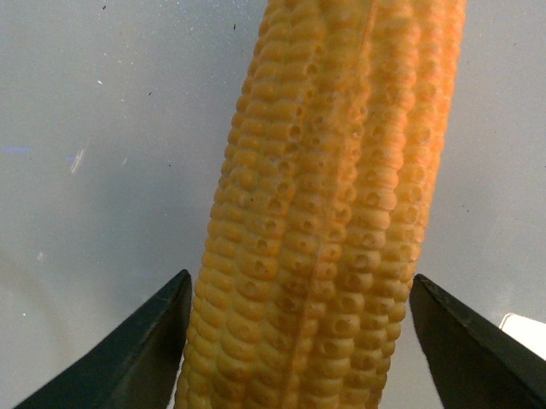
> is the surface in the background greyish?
yes, it's grey
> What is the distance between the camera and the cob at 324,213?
7 cm
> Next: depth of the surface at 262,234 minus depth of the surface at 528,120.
-4 cm
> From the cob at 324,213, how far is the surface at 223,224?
2 cm
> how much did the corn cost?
can't tell from the photo
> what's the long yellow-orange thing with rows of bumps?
It looks like an ear of corn, possibly a toy one.
